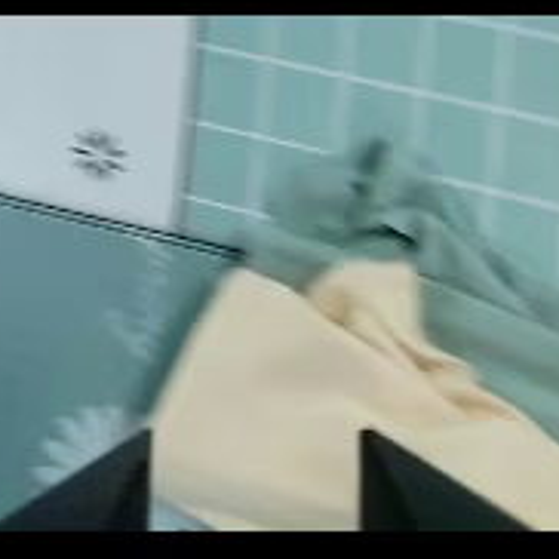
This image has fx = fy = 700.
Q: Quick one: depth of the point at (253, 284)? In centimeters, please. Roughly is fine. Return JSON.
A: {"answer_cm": 49}
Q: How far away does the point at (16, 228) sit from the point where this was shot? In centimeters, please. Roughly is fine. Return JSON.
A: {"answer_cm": 51}
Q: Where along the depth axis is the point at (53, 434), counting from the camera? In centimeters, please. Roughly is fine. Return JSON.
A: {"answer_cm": 50}
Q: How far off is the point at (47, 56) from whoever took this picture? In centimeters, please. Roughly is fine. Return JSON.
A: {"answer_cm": 53}
